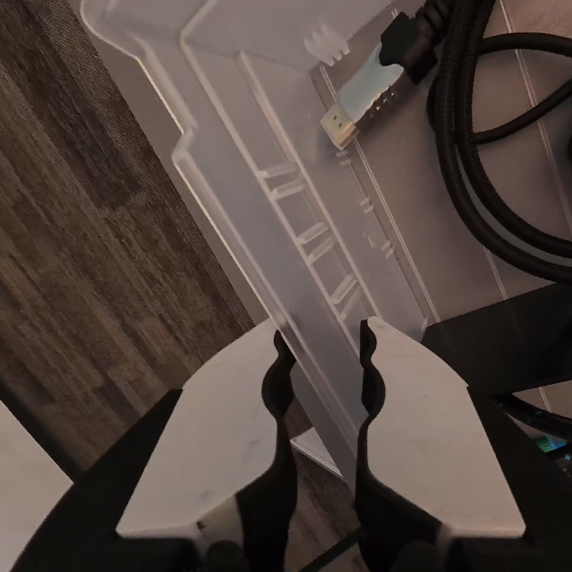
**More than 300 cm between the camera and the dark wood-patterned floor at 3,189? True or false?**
false

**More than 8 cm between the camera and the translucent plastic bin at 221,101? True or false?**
true

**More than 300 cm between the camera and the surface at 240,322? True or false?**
false

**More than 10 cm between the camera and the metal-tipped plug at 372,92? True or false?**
true

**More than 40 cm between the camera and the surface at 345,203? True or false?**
false

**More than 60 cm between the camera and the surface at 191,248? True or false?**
true

